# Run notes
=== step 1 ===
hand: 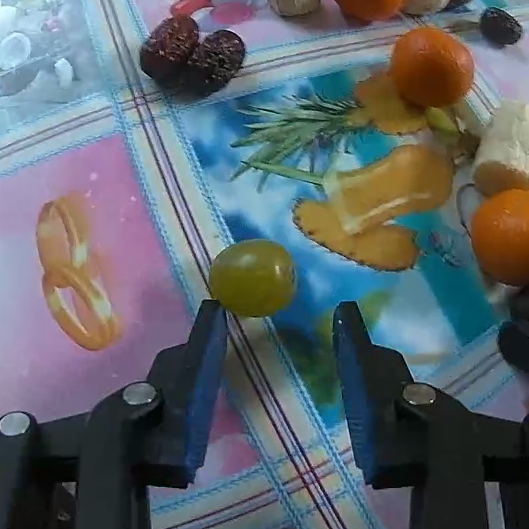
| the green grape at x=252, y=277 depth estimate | 11.4 cm |
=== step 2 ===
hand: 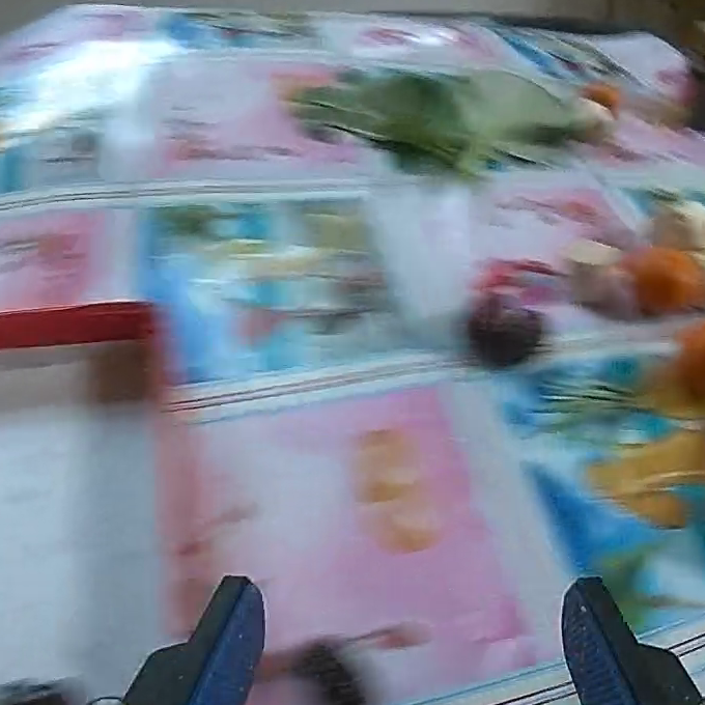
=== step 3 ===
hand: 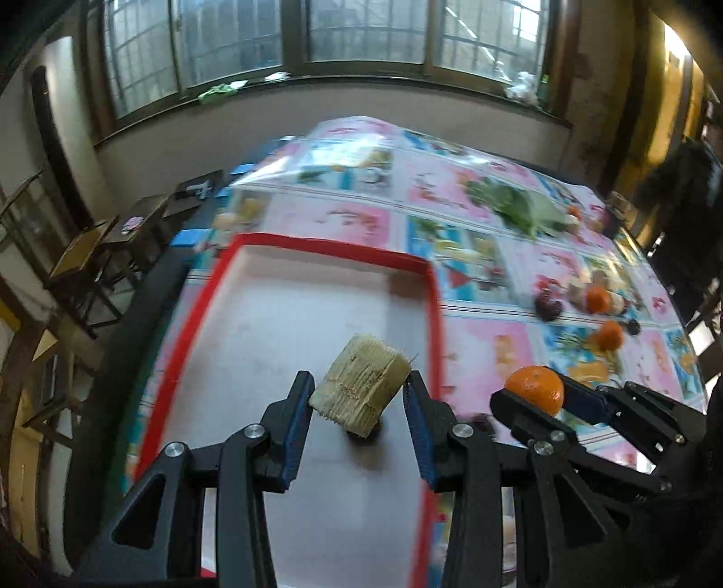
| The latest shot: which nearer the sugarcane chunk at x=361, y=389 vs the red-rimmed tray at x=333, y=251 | the sugarcane chunk |
